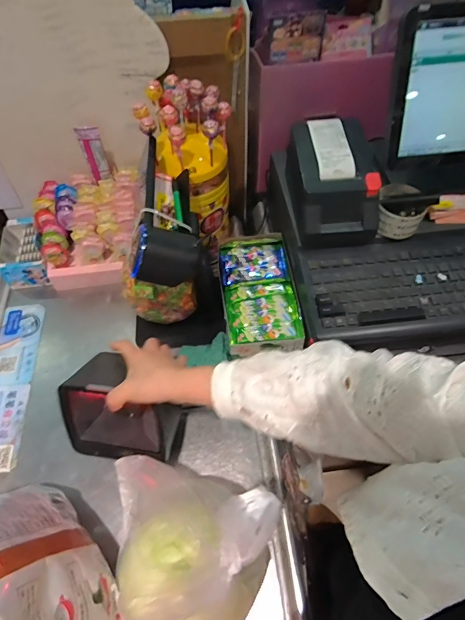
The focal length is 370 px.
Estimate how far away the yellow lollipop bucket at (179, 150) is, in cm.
67.8
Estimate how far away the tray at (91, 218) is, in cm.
75.4
